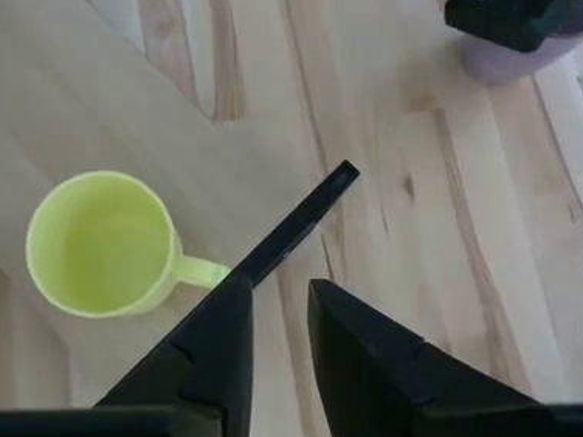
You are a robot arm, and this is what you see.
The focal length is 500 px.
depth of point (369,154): 46 centimetres.
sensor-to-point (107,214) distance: 35 centimetres.
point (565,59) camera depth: 49 centimetres.
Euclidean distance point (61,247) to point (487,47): 37 centimetres.
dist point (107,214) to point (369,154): 23 centimetres.
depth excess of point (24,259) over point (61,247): 5 centimetres.
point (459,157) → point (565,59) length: 15 centimetres.
